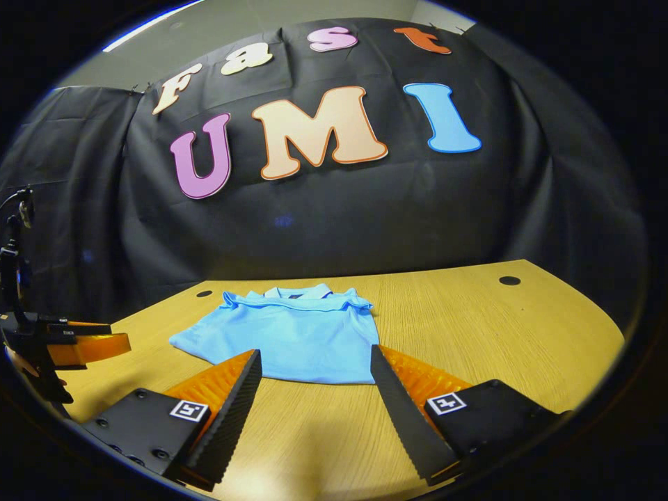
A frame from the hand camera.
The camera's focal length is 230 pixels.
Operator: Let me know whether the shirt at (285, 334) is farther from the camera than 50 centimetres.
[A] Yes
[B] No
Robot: B
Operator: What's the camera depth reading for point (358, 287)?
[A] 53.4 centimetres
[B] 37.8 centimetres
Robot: A
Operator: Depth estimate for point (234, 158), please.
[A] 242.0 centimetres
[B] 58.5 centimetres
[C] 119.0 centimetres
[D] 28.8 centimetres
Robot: B
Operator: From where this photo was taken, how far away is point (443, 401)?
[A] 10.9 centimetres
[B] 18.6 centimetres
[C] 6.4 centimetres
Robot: C
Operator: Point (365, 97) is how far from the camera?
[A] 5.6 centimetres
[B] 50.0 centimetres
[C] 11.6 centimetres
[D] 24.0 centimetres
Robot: B
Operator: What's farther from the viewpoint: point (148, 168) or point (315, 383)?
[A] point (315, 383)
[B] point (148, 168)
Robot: B
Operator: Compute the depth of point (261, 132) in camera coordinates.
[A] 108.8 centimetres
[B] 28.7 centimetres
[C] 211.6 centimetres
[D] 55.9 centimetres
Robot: D
